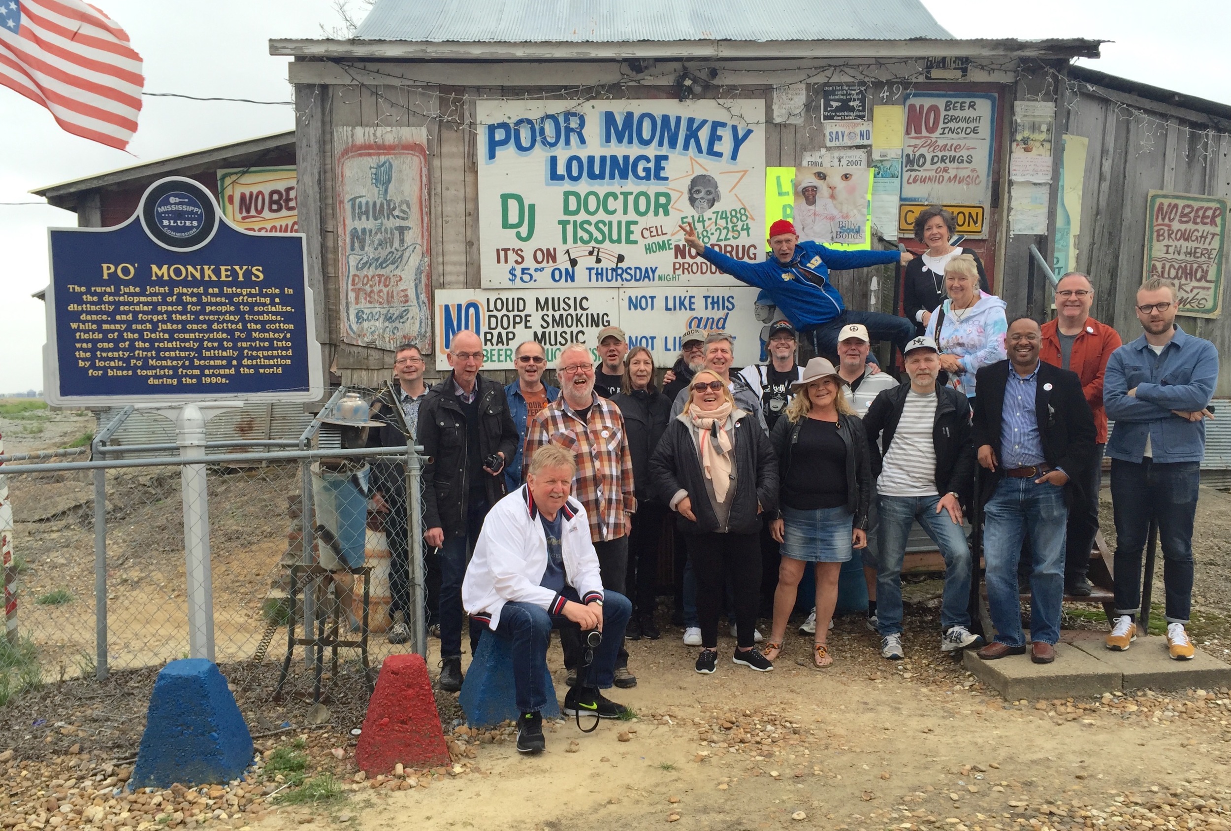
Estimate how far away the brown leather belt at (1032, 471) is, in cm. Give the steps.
Edges: (1005, 473), (1054, 468)
Real size: about 29.5 cm
Size in pixels = sqrt((1054 - 1005)^2 + (473 - 468)^2) = 49 px
Focal length: about 870 px
Distance from the camera = focal length * real size / size in pixels = 870 * 29.5 / 49 = 523.8 cm
